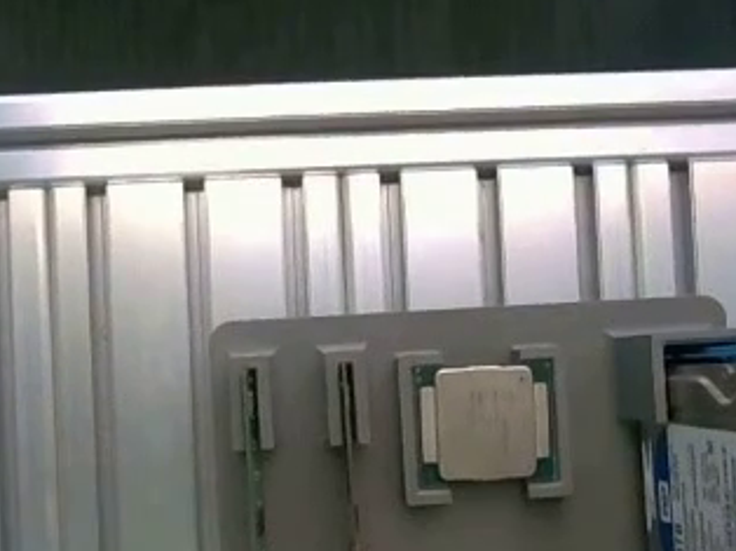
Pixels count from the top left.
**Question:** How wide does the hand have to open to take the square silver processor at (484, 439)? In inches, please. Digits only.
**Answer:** 1.5

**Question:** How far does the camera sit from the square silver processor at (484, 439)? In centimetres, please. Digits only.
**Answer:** 35.3

